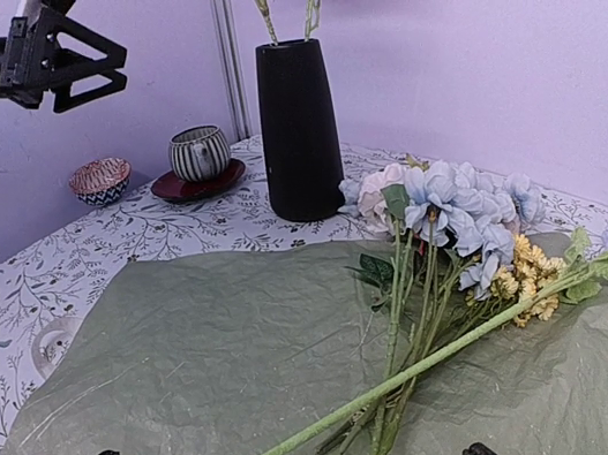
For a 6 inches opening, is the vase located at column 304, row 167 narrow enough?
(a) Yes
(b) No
a
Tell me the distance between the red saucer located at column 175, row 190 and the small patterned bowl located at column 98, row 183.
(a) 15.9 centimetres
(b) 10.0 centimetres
a
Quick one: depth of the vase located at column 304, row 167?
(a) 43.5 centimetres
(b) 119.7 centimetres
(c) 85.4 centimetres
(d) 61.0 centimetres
a
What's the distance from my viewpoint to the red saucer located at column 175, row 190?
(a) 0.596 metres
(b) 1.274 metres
a
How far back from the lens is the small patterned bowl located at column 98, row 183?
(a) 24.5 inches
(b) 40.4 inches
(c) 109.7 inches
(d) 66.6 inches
a
